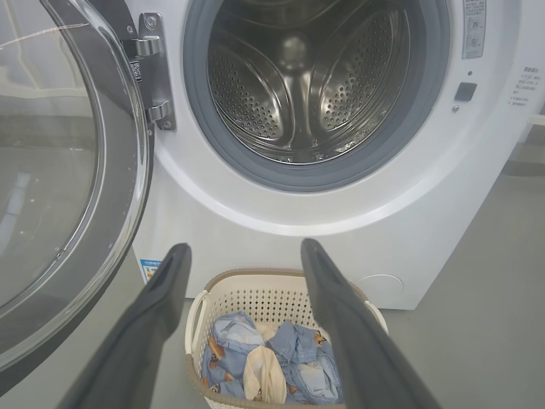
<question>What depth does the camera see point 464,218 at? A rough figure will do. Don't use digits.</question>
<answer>four hundred sixty-six millimetres</answer>
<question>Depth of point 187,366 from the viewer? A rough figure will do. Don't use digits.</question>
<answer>three hundred seventy-six millimetres</answer>
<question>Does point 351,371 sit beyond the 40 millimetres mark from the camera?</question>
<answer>yes</answer>
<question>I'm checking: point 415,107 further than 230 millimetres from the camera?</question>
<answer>yes</answer>
